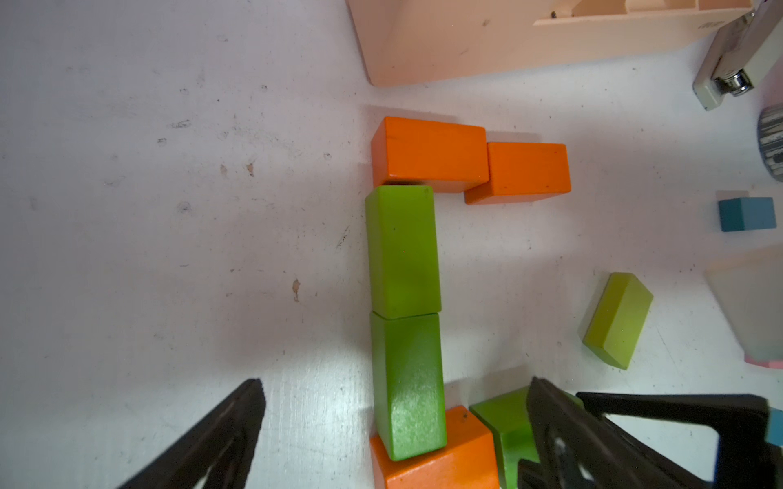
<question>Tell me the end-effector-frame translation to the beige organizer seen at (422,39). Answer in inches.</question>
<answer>0.6 to the right, then 4.3 up, then 3.6 forward</answer>
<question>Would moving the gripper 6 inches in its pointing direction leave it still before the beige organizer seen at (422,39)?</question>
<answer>No</answer>
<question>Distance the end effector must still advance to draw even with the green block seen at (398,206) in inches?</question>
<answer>2.4</answer>
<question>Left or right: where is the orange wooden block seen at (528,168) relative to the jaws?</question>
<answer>right</answer>
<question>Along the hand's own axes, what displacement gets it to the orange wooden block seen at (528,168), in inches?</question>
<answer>3.1 to the right, then 2.0 up, then 3.7 forward</answer>
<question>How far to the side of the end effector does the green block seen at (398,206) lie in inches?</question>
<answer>0.1 to the right</answer>
